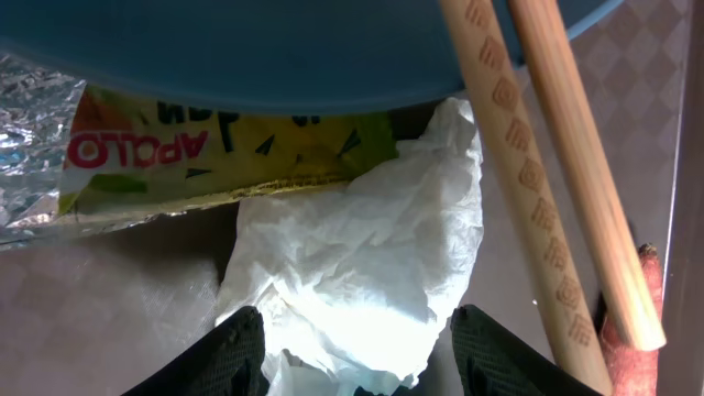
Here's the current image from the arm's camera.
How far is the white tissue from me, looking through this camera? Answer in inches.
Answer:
That's 3.8 in.
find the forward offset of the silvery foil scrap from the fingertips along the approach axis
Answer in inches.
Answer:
0.5 in forward.
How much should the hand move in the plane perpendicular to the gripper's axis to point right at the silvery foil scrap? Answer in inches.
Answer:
Needs 2.8 in to the left and 2.3 in up to point at the silvery foil scrap.
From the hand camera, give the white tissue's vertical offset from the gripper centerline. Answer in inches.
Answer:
Offset is 0.6 in up.
